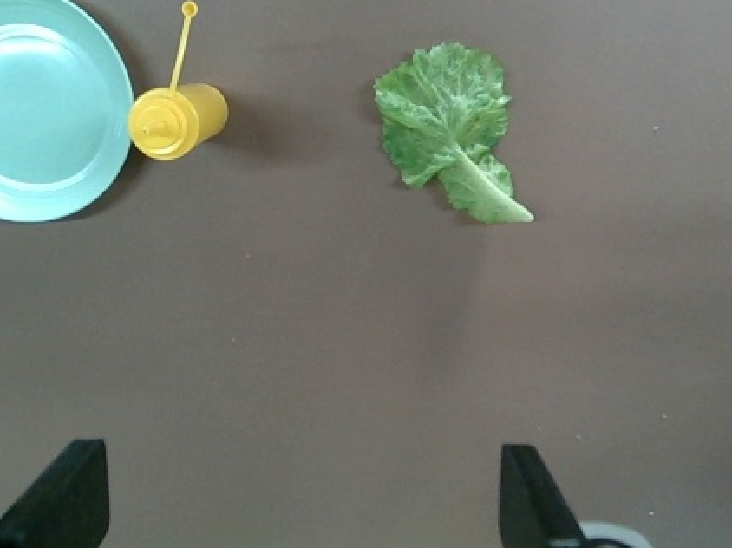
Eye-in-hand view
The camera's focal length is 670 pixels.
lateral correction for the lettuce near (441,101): right
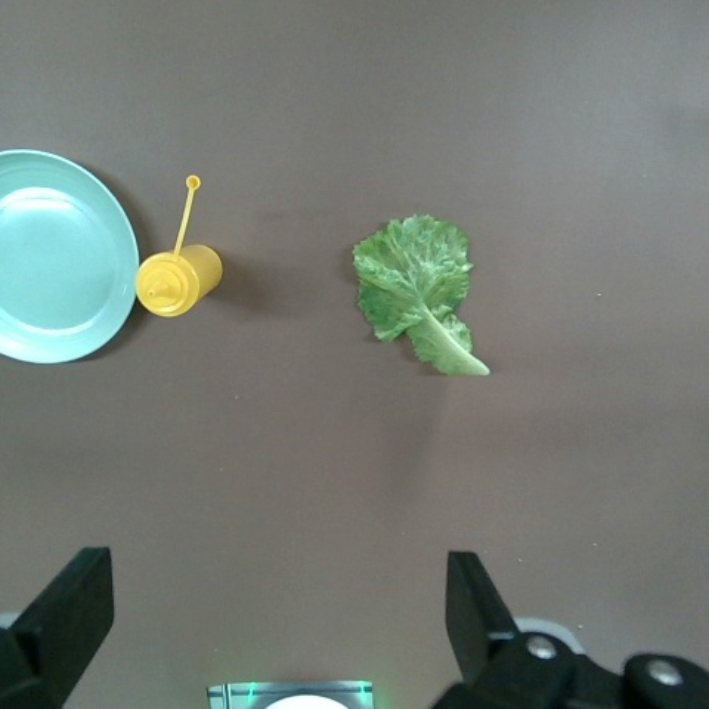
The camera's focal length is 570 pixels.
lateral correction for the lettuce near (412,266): right
